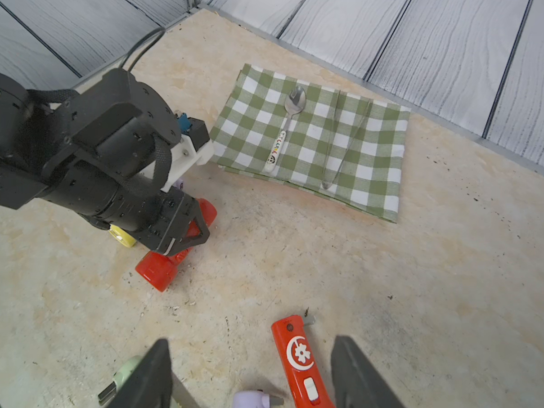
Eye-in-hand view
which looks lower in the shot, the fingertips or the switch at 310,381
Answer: The switch at 310,381
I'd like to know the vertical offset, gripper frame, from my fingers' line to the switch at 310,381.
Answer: Down 22.9 cm
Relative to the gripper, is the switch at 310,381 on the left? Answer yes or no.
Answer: No
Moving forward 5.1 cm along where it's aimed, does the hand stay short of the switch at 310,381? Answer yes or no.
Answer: Yes
